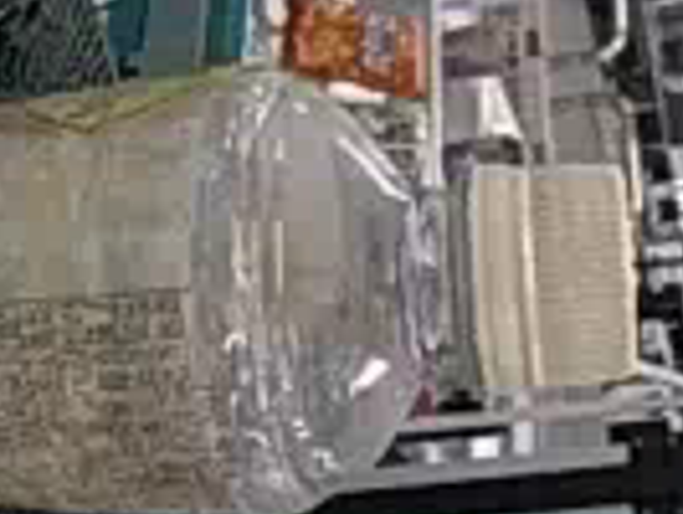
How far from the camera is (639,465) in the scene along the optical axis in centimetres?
130.6

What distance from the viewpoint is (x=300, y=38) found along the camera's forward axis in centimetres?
170.7

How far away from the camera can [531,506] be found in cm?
134.4

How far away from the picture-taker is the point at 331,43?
67.66 inches

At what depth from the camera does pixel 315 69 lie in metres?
1.709

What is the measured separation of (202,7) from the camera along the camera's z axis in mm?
491
